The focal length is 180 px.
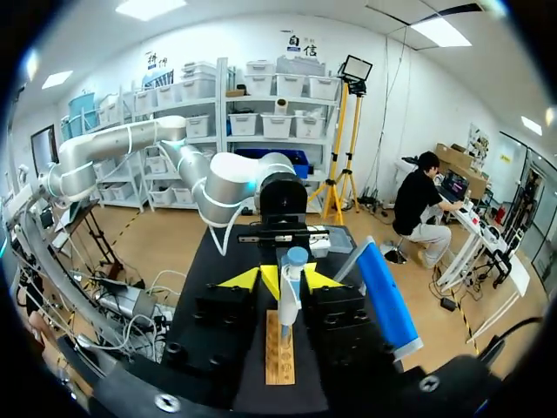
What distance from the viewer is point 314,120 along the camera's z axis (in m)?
1.63

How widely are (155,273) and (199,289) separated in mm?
1272

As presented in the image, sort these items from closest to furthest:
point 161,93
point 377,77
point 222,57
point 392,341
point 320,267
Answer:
point 392,341 < point 320,267 < point 222,57 < point 161,93 < point 377,77

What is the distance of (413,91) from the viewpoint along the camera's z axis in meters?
1.82

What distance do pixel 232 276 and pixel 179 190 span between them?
1.85 m

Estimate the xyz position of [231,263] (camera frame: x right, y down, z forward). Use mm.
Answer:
(-197, 231, 663)

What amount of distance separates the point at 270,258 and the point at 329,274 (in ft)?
1.61

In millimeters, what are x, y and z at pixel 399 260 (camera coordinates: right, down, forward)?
(1285, 627, 1637)

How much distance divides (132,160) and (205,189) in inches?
111.45

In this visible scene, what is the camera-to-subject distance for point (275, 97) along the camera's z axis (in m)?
1.52

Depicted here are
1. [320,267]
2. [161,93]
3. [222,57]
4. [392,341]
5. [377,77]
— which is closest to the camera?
[392,341]

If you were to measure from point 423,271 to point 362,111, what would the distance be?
2.09 metres

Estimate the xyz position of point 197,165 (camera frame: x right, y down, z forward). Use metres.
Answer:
(-0.238, -0.107, 0.468)

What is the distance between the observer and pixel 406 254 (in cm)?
169.8

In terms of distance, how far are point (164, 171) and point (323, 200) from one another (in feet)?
6.90

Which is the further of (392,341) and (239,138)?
(239,138)

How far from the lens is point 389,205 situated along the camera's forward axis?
100.37 inches

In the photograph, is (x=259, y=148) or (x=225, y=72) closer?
(x=225, y=72)

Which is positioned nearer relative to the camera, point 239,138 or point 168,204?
point 239,138

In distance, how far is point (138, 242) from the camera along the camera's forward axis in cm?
163.8

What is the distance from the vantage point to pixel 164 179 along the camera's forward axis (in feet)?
7.12

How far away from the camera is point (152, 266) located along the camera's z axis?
1407 millimetres

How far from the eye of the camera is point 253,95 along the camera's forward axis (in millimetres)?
1580
